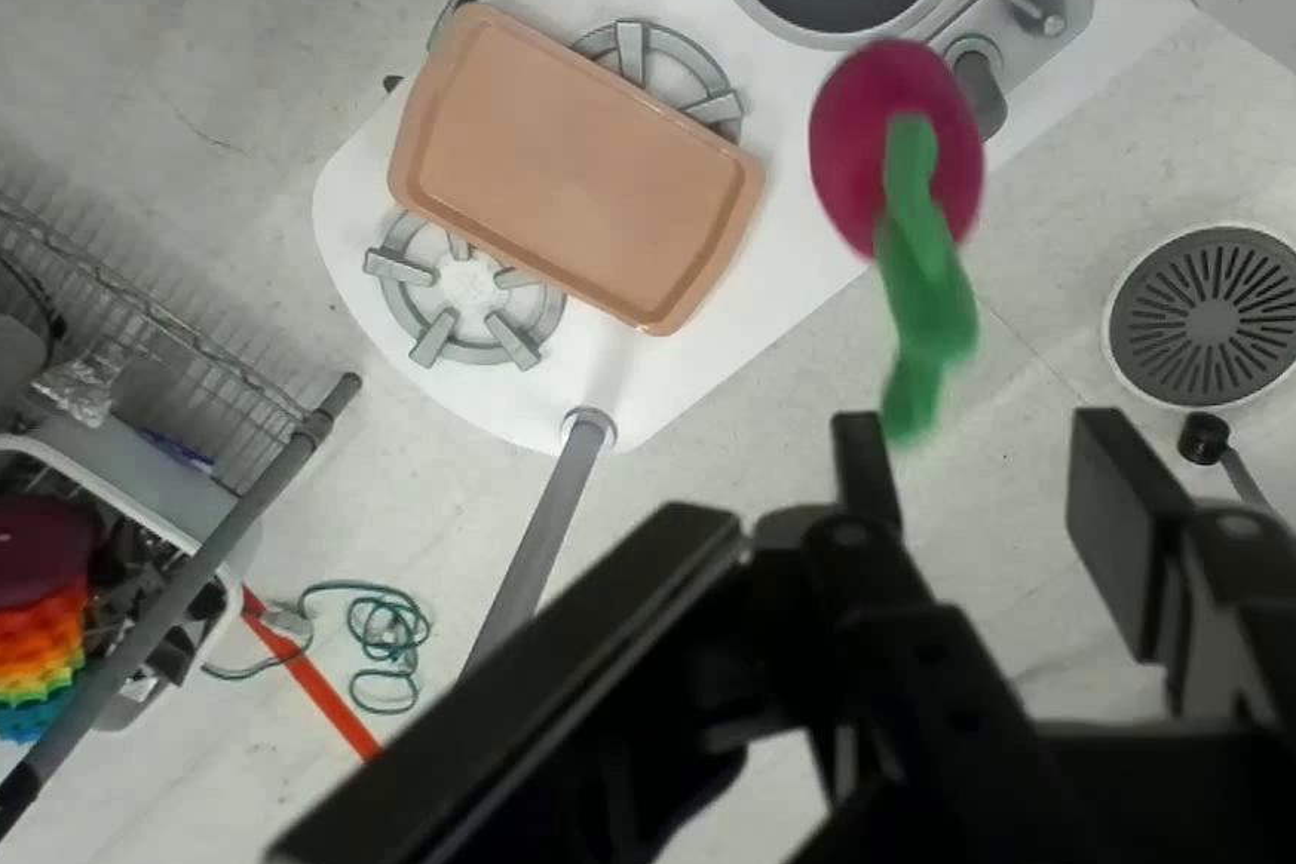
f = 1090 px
How wide must the gripper open to fit around the salmon-pink tray? 0.147 m.
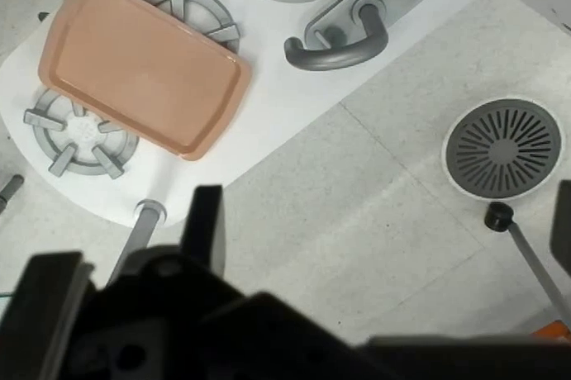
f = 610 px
How wide must the gripper open to fit around the pink tray? 0.148 m.
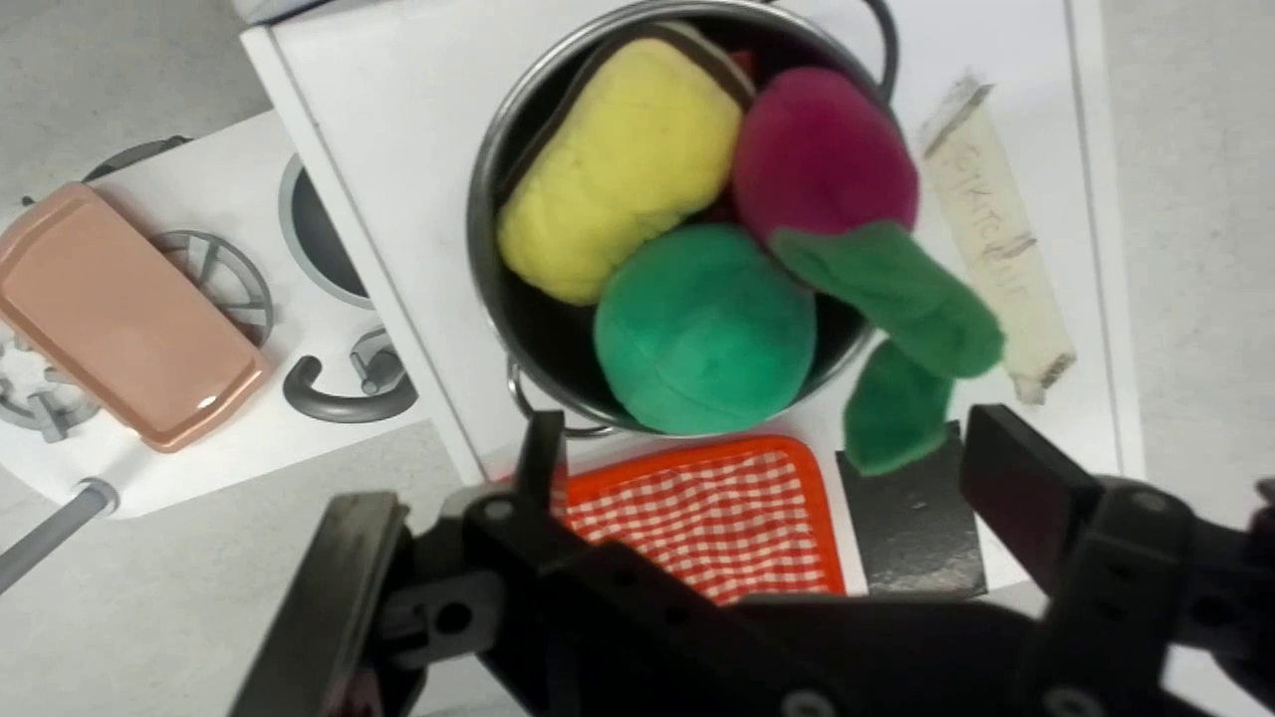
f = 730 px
How wide must the gripper open to fit around the yellow plush located at column 637, row 160? 0.041 m.
